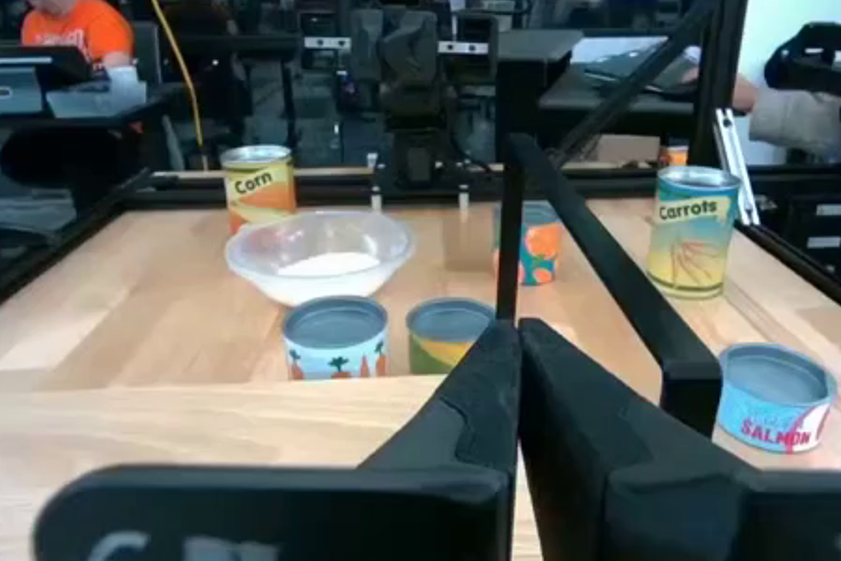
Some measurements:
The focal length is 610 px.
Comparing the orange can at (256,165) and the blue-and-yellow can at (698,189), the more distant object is the orange can.
